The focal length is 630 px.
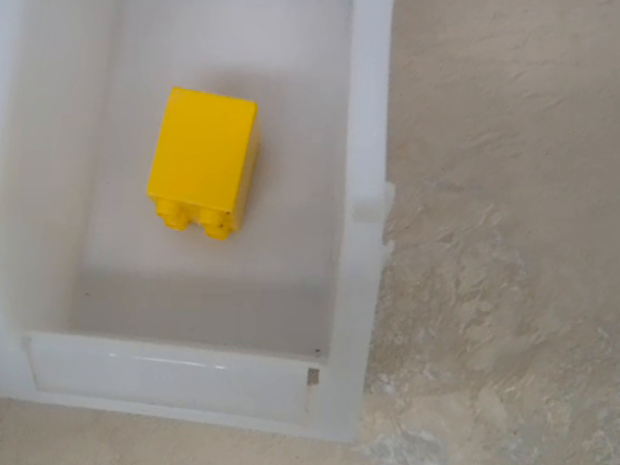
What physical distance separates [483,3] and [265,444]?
18.5 centimetres

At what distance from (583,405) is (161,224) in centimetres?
16.4

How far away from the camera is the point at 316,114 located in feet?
0.846

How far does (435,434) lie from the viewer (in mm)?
230

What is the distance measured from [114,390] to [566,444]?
0.507ft

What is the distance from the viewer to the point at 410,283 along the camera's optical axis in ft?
0.798

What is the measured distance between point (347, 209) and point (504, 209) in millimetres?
102

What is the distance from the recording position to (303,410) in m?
0.196

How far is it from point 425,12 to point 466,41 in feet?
0.066

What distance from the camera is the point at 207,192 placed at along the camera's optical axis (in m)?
0.215

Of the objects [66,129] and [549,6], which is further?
[549,6]

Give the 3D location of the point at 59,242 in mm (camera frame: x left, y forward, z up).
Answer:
(92, 219, -4)

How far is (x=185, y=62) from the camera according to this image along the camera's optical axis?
26.3cm

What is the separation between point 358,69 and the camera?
17.9cm

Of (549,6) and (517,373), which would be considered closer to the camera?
(517,373)

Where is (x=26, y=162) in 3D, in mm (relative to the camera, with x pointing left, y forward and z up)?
(91, 191, 21)

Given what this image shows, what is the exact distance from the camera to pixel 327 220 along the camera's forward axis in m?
0.247

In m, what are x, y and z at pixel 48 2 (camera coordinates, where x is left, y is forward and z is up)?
(0.087, 0.201, 0.071)

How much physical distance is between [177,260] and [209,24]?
0.314 ft

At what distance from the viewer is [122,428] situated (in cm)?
23.0
